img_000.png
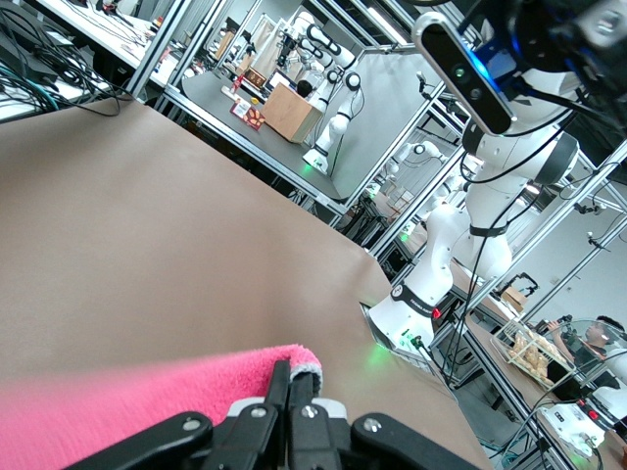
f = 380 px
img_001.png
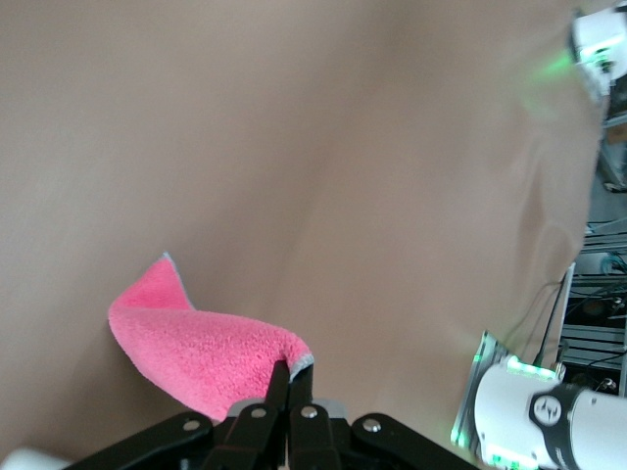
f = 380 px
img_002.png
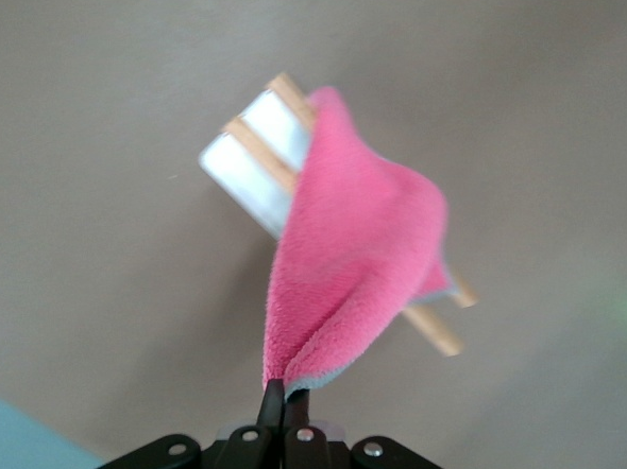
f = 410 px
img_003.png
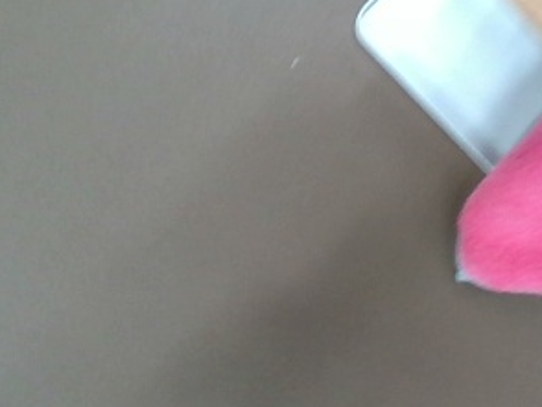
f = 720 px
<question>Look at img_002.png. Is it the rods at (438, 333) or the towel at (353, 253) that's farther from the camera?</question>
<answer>the rods</answer>
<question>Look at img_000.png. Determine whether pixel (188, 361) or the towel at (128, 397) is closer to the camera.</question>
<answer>the towel at (128, 397)</answer>
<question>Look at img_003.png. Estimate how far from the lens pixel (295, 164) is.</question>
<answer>32.1 centimeters</answer>
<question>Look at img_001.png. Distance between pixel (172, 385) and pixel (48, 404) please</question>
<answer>20.8 centimeters</answer>
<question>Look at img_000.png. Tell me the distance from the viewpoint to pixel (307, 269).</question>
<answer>112.8 centimeters</answer>
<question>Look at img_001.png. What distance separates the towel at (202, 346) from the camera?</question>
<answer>19.3 centimeters</answer>
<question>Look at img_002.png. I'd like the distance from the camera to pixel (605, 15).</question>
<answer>43.3 centimeters</answer>
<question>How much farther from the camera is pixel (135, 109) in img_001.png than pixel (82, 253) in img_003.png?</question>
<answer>5.6 centimeters</answer>
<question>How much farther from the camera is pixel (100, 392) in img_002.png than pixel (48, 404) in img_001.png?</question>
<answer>6.0 centimeters</answer>
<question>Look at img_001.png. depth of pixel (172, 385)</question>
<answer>20.0 centimeters</answer>
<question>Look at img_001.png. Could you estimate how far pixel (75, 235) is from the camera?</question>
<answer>34.9 centimeters</answer>
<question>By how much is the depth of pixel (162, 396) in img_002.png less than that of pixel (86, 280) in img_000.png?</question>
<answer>13.1 centimeters</answer>
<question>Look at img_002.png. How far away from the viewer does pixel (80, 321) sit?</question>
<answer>36.8 centimeters</answer>
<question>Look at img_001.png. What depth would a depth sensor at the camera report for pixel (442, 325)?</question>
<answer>61.9 centimeters</answer>
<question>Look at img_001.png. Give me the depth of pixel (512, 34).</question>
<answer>86.7 centimeters</answer>
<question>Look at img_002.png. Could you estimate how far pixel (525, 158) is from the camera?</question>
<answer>44.4 centimeters</answer>
